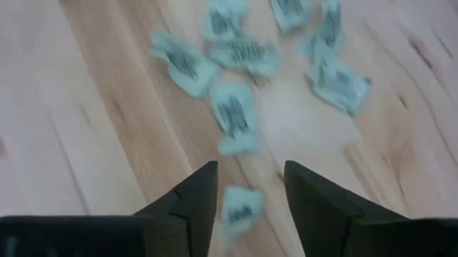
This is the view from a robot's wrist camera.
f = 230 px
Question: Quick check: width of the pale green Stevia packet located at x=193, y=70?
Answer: 0.032 metres.

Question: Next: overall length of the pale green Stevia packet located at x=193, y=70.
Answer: 0.062 metres.

